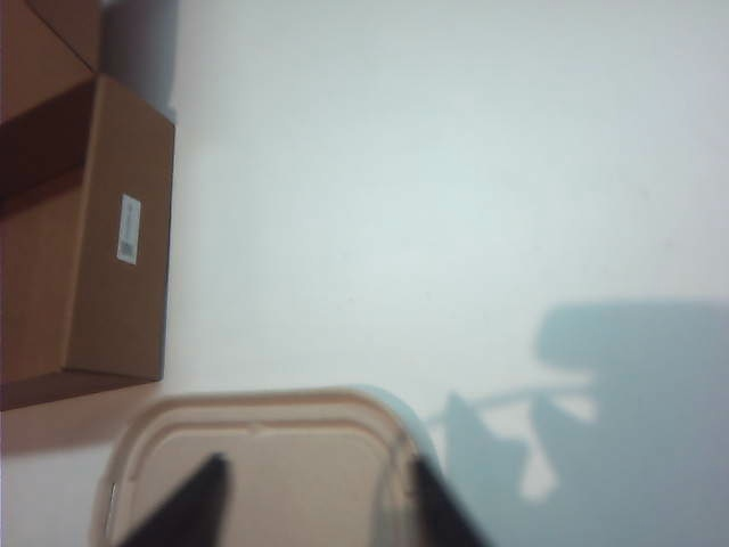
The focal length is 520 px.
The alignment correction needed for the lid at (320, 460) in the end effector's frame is 2 centimeters to the left and 13 centimeters down.
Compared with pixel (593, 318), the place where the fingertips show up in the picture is lower.
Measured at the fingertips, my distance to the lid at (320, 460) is 17 centimeters.
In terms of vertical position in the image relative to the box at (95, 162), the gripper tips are further down.
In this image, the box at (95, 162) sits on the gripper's left.
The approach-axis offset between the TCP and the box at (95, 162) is 21 centimeters.
